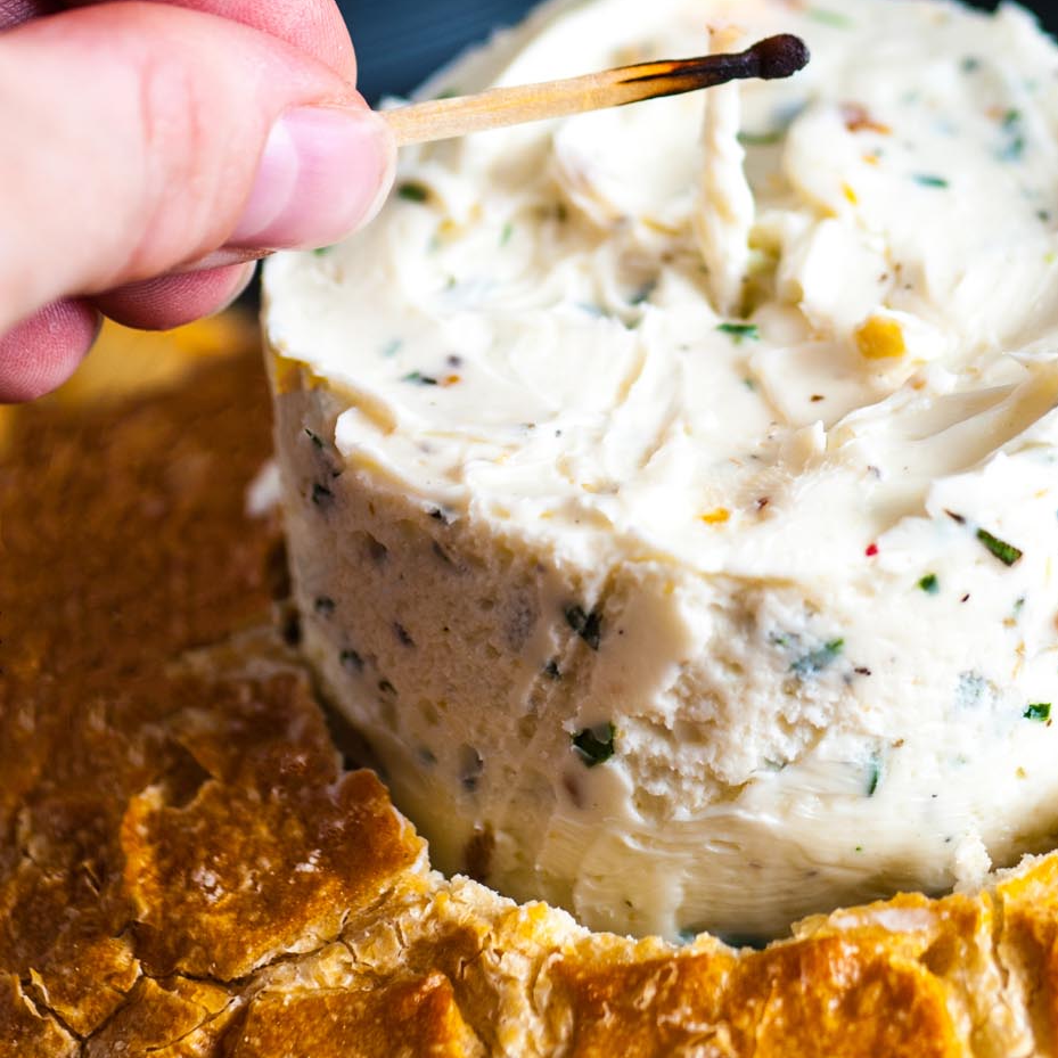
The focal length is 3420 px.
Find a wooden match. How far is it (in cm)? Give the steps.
Position in the image: (592, 88)
Edge pixels: (387, 124), (806, 51)
Size in pixels = sqrt((806 - 387)**2 + (124 - 51)**2) = 425 px
Physical size ~ 3.0 cm
Depth = focal length * physical size / size in pixels = 3420 * 3.0 / 425 = 24.1 cm
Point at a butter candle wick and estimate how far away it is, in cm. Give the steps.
Position in the image: (724, 186)
Edge pixels: (720, 24), (724, 316)
Size in pixels = sqrt((724 - 720)**2 + (316 - 24)**2) = 292 px
Physical size ~ 2.2 cm
Depth = focal length * physical size / size in pixels = 3420 * 2.2 / 292 = 25.8 cm
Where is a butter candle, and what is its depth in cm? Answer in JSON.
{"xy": [765, 457], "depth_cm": 24.4}
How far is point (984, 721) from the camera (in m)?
0.246
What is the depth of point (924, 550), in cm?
23.8
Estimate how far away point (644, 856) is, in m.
0.249
